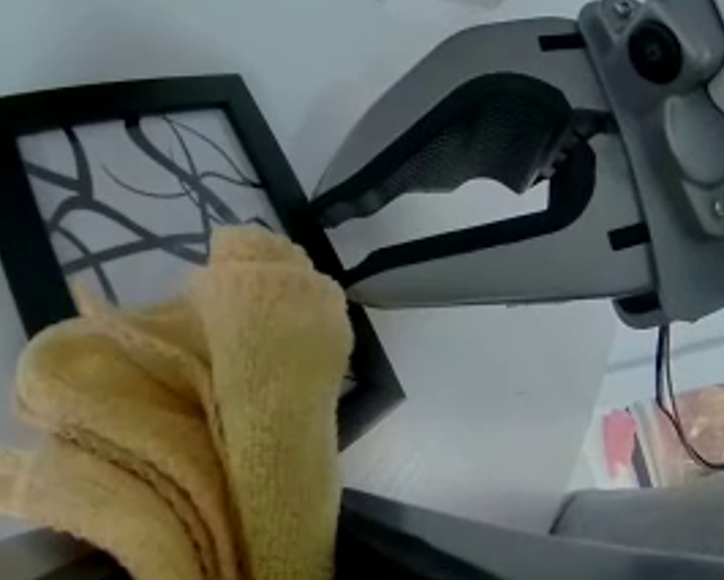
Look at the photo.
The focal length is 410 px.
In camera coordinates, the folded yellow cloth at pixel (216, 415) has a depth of 6.7cm.
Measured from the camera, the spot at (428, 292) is 12.9cm away.
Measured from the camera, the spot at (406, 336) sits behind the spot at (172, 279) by 7.8cm.
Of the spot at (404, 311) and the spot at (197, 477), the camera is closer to the spot at (197, 477).
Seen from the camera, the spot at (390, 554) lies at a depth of 6.5cm.
